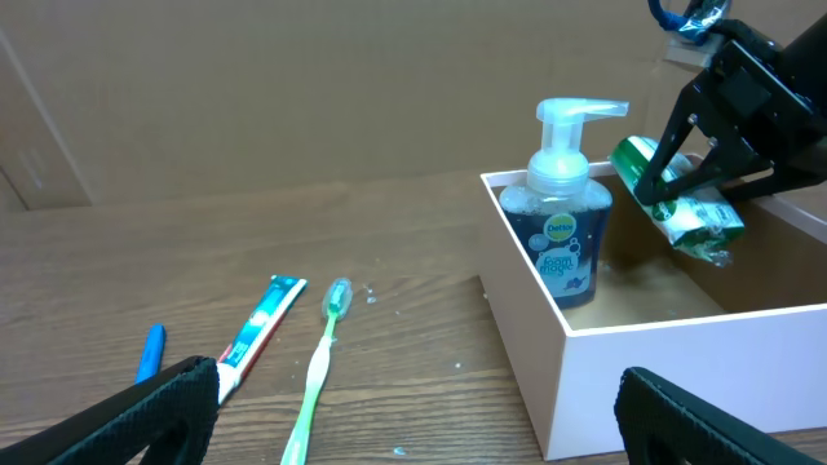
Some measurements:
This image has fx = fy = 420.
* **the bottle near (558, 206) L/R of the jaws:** right
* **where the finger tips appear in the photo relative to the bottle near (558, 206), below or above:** below
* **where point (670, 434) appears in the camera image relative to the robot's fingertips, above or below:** below
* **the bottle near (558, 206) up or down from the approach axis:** down
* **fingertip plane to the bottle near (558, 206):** 20.9 centimeters
